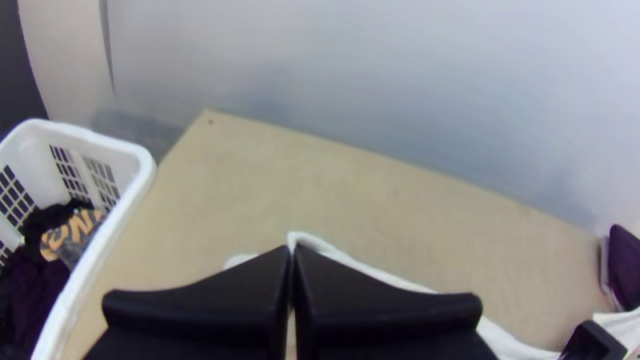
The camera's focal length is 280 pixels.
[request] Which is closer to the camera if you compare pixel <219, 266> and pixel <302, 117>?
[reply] pixel <219, 266>
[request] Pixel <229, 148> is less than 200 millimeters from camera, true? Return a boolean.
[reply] false
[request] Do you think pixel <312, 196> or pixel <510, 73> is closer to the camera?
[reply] pixel <312, 196>
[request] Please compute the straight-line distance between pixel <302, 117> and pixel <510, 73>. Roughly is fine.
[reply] 422 millimeters
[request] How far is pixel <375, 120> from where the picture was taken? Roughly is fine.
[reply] 518 millimeters
